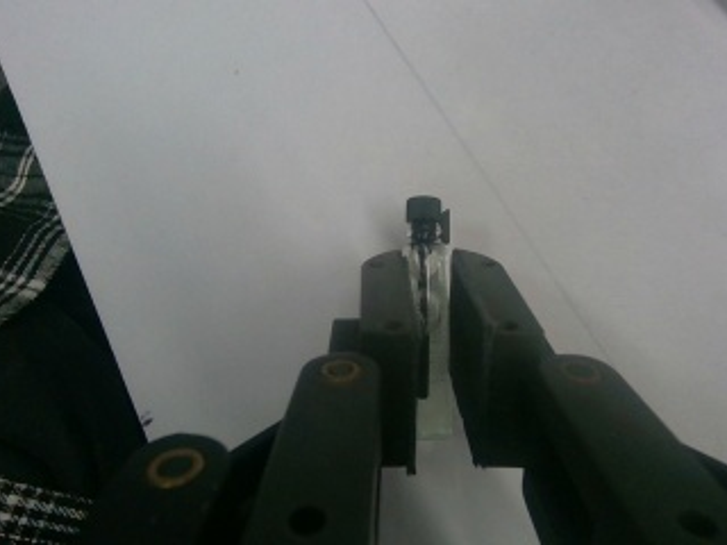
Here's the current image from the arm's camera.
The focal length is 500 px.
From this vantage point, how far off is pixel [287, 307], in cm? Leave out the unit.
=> 12.9
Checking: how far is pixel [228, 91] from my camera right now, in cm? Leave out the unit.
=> 14.5
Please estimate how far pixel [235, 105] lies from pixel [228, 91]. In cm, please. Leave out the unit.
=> 0.5
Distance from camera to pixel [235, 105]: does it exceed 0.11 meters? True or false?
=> true
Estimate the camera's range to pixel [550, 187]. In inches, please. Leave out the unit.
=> 5.0
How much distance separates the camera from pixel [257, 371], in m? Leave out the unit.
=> 0.126
